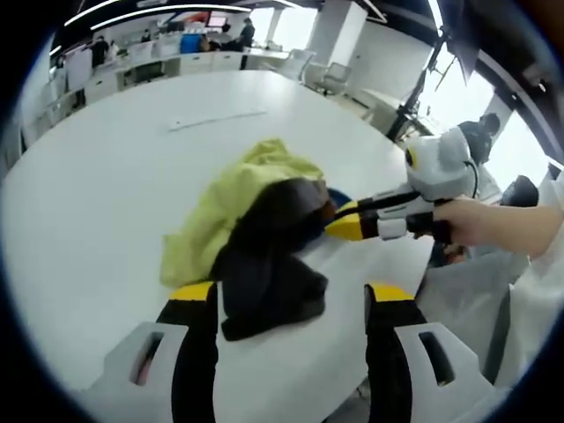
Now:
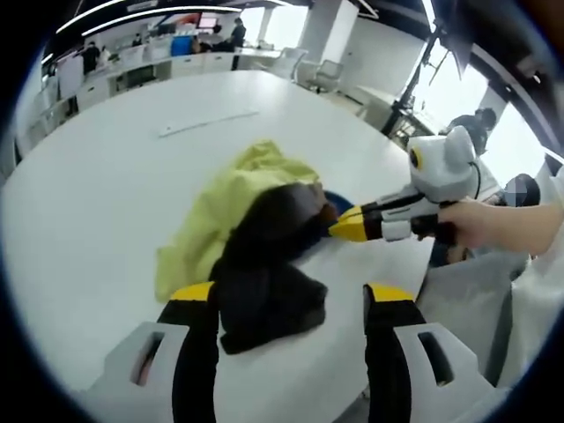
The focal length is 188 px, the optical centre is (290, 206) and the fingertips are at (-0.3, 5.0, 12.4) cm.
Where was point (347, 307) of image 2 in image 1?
[346, 301]
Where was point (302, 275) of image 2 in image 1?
[305, 266]
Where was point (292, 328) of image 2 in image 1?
[292, 317]
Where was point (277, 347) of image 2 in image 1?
[277, 335]
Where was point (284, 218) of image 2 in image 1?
[287, 212]
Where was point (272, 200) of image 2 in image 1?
[277, 194]
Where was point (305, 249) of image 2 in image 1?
[307, 242]
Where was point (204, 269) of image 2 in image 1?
[209, 255]
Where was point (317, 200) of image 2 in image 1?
[320, 196]
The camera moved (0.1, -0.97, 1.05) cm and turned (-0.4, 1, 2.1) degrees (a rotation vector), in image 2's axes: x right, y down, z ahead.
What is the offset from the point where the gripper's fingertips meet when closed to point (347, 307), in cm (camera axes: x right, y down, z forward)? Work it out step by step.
Match in image 1: (346, 301)
Lens distortion: too large to triangulate
Estimated depth ≈ 20.7 cm
Right of the camera ≈ 7.4 cm
Down from the camera ≈ 13.1 cm
From the fingertips = (right, down, depth) − fingertips = (7.4, 13.1, 20.7) − (-0.3, 5.0, 12.4) = (7.7, 8.1, 8.3) cm
Between the fingers? no
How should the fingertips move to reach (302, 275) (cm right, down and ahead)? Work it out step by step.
Match in image 1: (305, 266)
Lens distortion: too large to triangulate
Estimated depth ≈ 20.1 cm
Right of the camera ≈ 1.4 cm
Down from the camera ≈ 7.8 cm
From the fingertips = (right, down, depth) − fingertips = (1.4, 7.8, 20.1) − (-0.3, 5.0, 12.4) = (1.7, 2.8, 7.7) cm
Between the fingers? no
